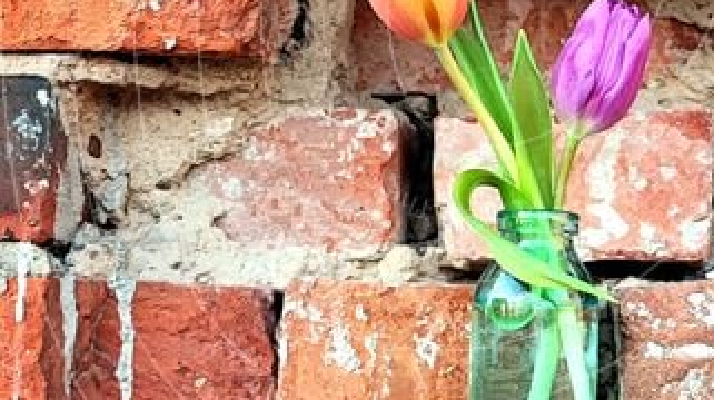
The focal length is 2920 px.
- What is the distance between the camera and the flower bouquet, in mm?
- 1080 millimeters
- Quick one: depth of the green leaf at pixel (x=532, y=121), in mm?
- 1092 millimeters
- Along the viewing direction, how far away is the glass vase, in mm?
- 1069 millimeters
